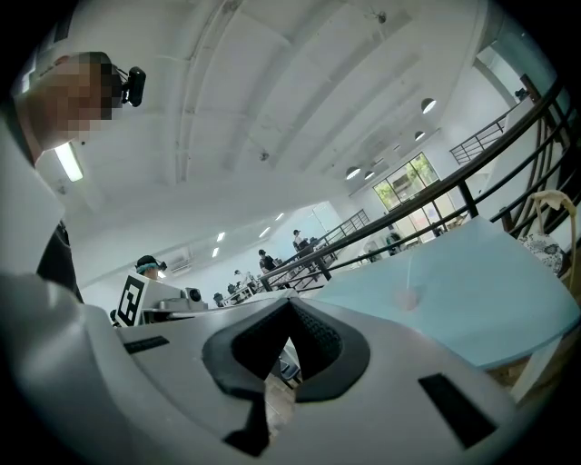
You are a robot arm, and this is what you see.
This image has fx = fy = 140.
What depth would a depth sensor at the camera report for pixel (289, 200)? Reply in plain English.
Close to 442 centimeters.

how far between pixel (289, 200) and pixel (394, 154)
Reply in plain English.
That's roughly 573 centimeters.

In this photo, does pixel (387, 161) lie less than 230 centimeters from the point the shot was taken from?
No.

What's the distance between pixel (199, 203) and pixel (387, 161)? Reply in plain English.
Close to 784 centimeters.

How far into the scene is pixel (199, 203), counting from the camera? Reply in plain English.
Around 260 centimeters.

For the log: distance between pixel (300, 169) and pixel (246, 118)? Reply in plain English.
Roughly 330 centimeters in a straight line.

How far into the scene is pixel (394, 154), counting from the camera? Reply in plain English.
508 centimeters, roughly.

